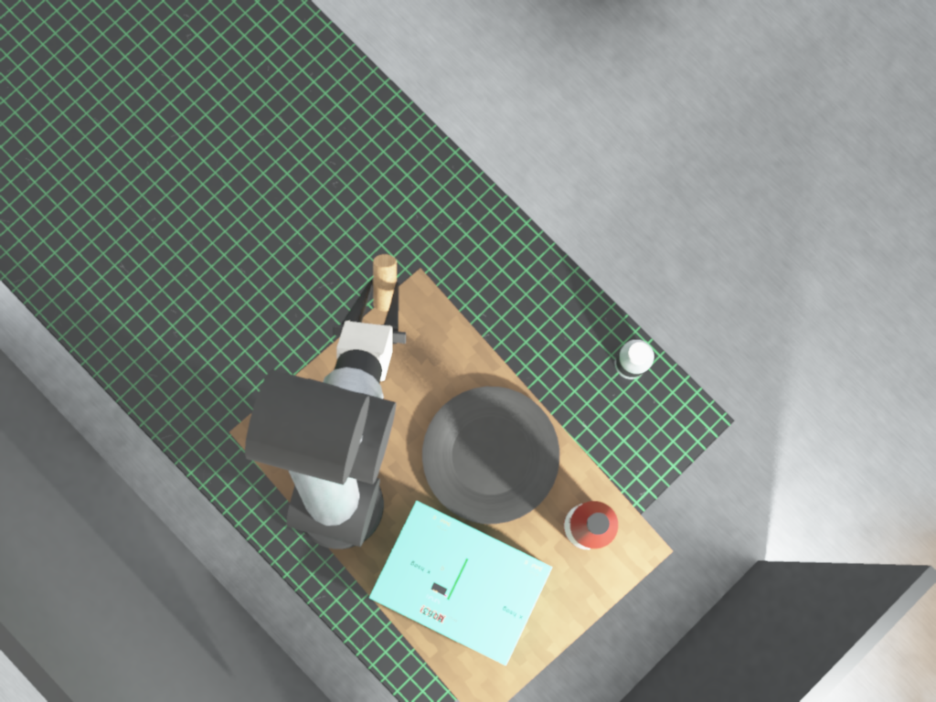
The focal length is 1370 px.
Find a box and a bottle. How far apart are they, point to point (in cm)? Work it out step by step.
Box: at (461, 582), depth ≈ 195.0 cm
Bottle: at (590, 525), depth ≈ 183.7 cm
Gap in the image plane ≈ 20.0 cm
Depth gap = 195.0 - 183.7 = 11.3 cm
Straight-line distance = √(gap in the image plane² + depth gap²) = √(20.0² + 11.3²) = 23.0 cm
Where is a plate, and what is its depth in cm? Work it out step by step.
Position in the image: (491, 455)
Opposite edges: (422, 455), (559, 455)
Apparent size = 559 - 422 = 137 px
True size ≈ 20.3 cm
Distance from the camera = focal length × true size / apparent size = 1370 × 20.3 / 137 = 203.0 cm
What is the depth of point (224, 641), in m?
2.438
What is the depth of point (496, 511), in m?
2.016
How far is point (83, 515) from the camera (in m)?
2.299
